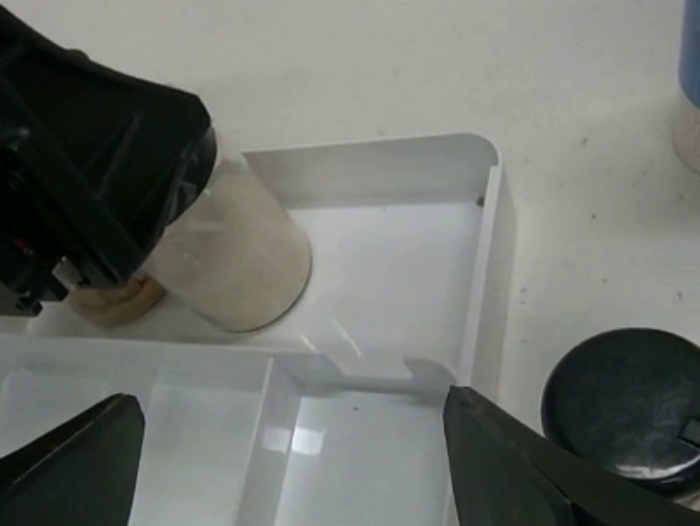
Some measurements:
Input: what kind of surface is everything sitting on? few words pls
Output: Off-white tabletop with dark specks
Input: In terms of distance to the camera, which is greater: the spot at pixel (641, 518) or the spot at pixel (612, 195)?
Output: spot at pixel (612, 195)
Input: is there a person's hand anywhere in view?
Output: No, there's no hand in view.
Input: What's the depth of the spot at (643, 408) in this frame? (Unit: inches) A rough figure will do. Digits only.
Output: 6
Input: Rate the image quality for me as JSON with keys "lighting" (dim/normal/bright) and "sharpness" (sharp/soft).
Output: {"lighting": "dim", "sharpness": "soft"}
